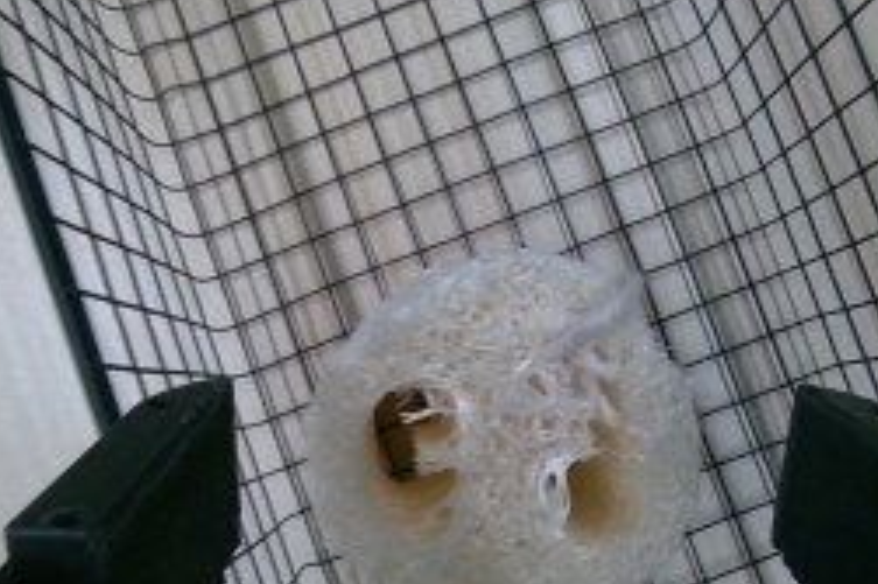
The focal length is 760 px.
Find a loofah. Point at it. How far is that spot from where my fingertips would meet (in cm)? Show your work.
Where the fingertips would meet: pixel (492, 411), depth ≈ 11.2 cm
Loofah: pixel (505, 449), depth ≈ 11.9 cm
Forward = object depth - fingertip depth = 11.9 - 11.2 = 0.7 cm
Right of the fingertips ≈ 0.3 cm
Down from the fingertips ≈ 0.6 cm
Total distance = √(forward² + right² + down²) = √(0.7² + 0.3² + 0.6²) = 1.0 cm
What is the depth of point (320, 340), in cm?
20.1
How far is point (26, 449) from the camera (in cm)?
20.3
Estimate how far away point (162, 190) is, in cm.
20.5
